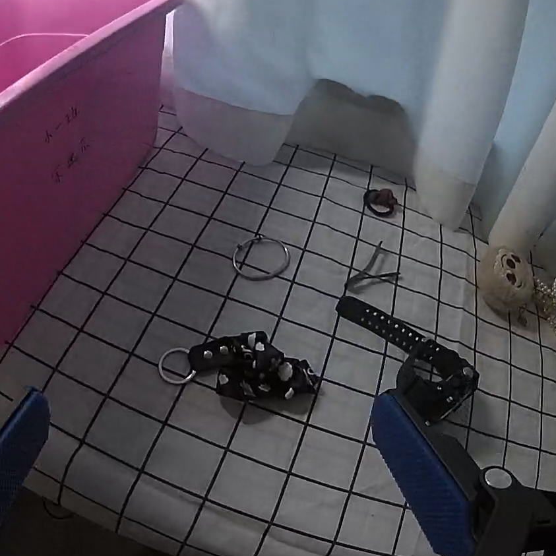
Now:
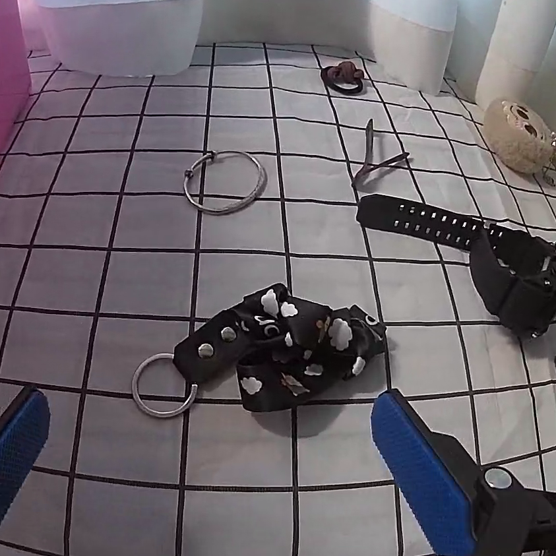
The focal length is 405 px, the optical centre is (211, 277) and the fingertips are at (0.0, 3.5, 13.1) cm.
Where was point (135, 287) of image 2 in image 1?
[181, 306]
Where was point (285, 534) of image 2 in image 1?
[209, 472]
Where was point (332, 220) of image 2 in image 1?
[320, 305]
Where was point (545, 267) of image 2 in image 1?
[449, 378]
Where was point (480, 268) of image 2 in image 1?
[403, 365]
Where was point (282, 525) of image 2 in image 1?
[210, 466]
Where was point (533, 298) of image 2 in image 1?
[425, 395]
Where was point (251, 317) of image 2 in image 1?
[239, 345]
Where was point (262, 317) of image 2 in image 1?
[245, 347]
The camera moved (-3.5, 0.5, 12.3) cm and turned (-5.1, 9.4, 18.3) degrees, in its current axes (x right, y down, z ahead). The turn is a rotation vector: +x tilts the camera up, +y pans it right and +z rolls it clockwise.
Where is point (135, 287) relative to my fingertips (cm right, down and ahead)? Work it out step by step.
In image 1: (181, 306)
Lens distortion: too large to triangulate
Depth ≈ 20.1 cm
Right of the camera = (x - centre x) × depth / focal length = (135 - 211) × 20.1 / 405 = -3.8 cm
Down from the camera = (y - centre y) × depth / focal length = (287 - 277) × 20.1 / 405 = 0.5 cm
Offset = (right, down, depth) - fingertips = (-3.8, 0.5, 20.1) - (0.0, 3.5, 13.1) = (-3.8, -3.0, 7.0) cm
Between the fingers? no
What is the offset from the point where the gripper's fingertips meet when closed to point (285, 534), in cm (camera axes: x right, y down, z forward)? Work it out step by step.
In image 1: (209, 472)
Lens distortion: too large to triangulate
Depth ≈ 14.1 cm
Right of the camera ≈ 3.1 cm
Down from the camera ≈ 10.7 cm
Offset = (right, down, depth) - fingertips = (3.1, 10.7, 14.1) - (0.0, 3.5, 13.1) = (3.1, 7.2, 1.0) cm
Between the fingers? no
